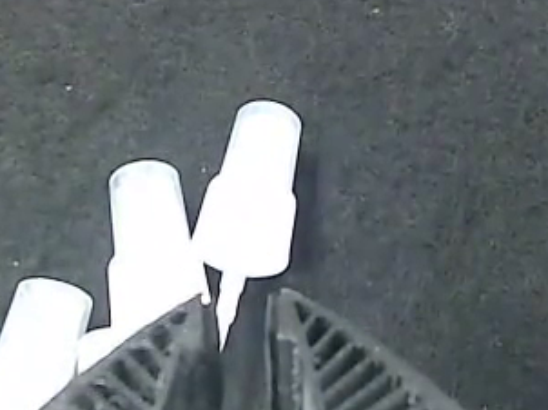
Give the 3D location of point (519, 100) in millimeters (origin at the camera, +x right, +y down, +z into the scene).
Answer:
(69, -29, 230)

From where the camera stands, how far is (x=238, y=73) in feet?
0.776

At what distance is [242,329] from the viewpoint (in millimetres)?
199

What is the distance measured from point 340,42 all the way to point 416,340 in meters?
0.093

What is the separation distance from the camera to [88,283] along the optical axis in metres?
0.206

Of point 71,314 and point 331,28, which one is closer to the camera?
point 71,314

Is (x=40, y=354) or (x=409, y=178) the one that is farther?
(x=409, y=178)

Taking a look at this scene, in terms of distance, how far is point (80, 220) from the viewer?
21.5 cm

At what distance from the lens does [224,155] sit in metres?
0.223

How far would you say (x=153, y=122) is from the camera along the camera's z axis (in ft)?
0.752

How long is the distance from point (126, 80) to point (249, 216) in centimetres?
6.5

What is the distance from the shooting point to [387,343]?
0.197 meters

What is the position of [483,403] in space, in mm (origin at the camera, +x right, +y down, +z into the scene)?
(49, 46, 190)

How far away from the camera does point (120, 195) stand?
0.205m

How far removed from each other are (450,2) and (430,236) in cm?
7.9

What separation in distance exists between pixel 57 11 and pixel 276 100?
7.4 cm

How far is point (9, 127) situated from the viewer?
230 mm

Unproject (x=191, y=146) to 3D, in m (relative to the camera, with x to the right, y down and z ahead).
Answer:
(-0.023, -0.016, 0.225)

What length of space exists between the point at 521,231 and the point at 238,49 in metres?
0.095

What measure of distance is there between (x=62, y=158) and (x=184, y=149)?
33mm
